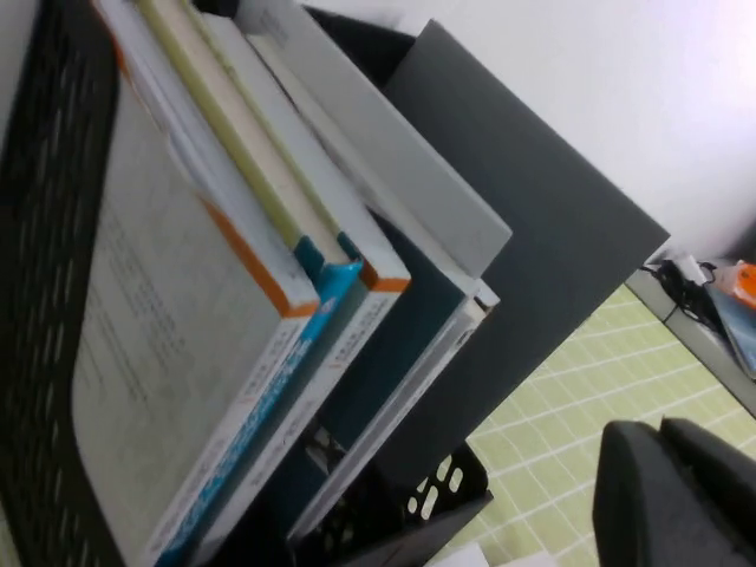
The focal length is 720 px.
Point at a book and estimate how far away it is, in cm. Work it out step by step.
Location: (431, 189)
Opposite edges: (353, 145), (392, 108)
Span in pixels = sqrt((392 - 353)^2 + (145 - 108)^2) = 54 px
Physical span ≈ 2.7 cm
Distance from the camera = focal length * physical span / span in pixels = 720 * 2.7 / 54 = 36.0 cm
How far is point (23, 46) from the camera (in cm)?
40.7
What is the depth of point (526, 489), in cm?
65.3
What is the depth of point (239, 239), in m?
0.252
